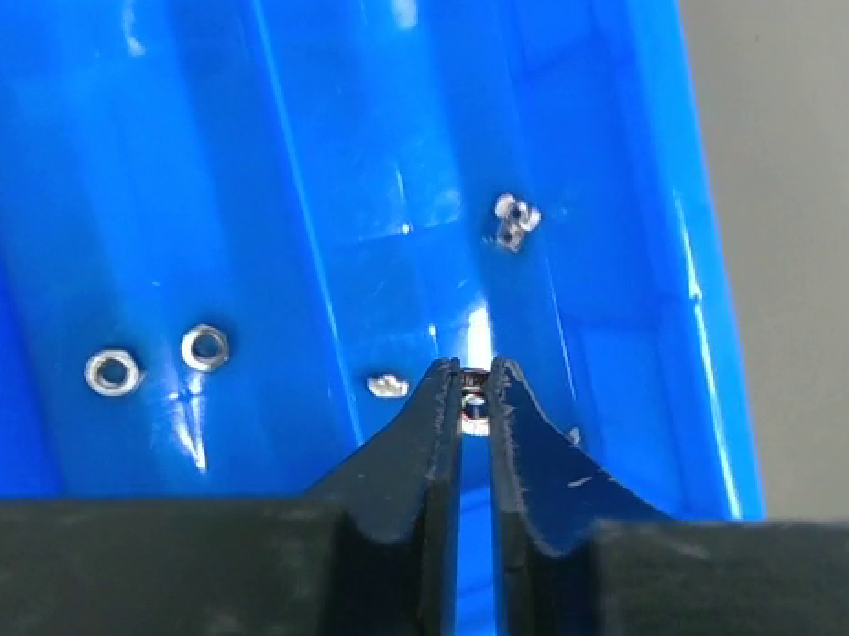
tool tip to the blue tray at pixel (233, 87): 12 centimeters
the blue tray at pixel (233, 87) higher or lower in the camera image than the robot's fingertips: higher
